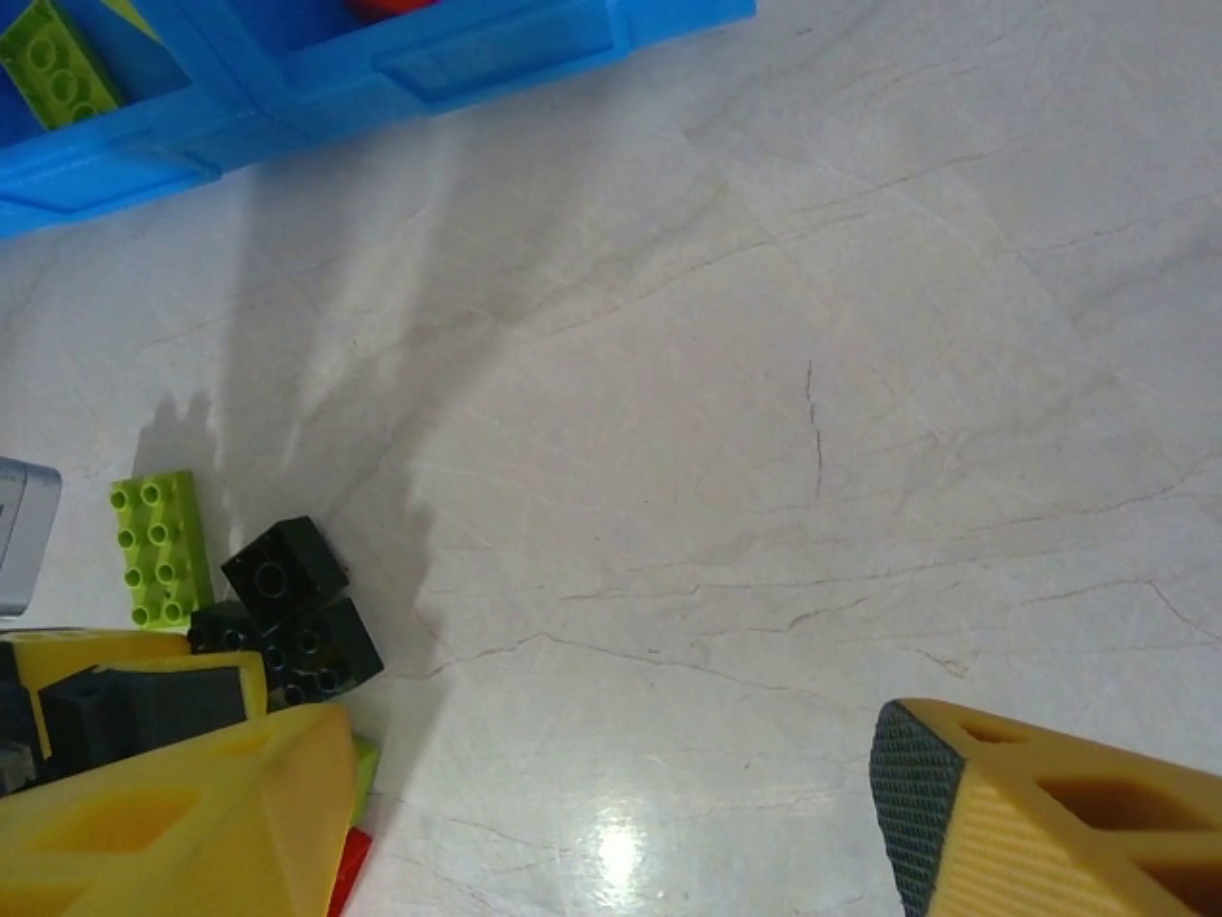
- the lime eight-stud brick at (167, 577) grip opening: 34 mm
